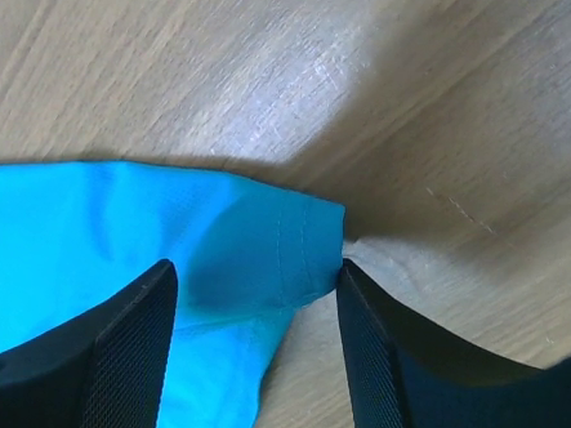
* **d_depth(the spot at (534,115), the spot at (437,378)):** 63 mm
* **3D dist the spot at (437,378) to the spot at (407,159):** 89 mm
* **depth reading for the spot at (361,44):** 135 mm
* **the spot at (416,188) observed depth:** 147 mm
